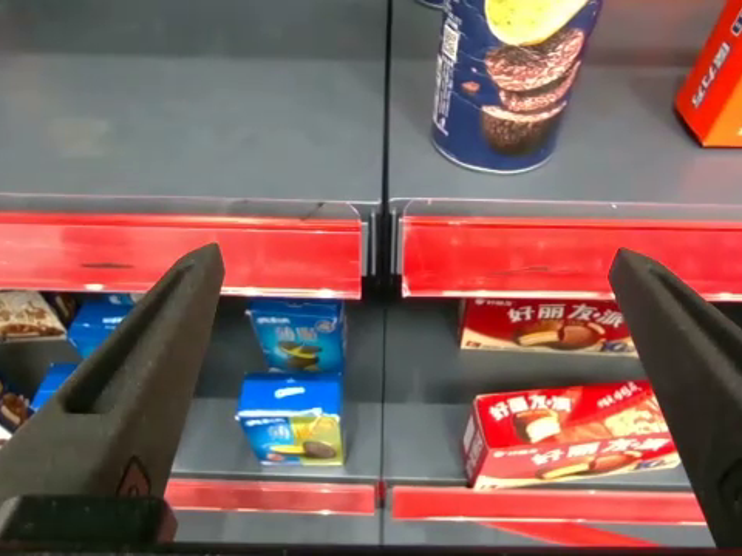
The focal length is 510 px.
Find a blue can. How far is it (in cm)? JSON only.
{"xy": [515, 40], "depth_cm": 20.6}
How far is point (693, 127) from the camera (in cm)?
27.3
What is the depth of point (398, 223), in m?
0.243
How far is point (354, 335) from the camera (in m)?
0.646
